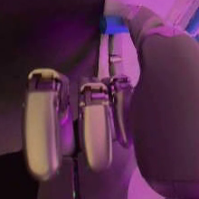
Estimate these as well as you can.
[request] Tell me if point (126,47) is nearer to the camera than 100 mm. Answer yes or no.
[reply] No
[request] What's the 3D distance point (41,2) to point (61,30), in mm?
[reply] 31
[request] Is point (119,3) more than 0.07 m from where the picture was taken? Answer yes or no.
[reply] Yes
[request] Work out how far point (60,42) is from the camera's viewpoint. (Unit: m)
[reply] 0.120
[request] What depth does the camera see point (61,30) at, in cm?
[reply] 10.8
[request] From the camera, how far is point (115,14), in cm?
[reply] 11.3
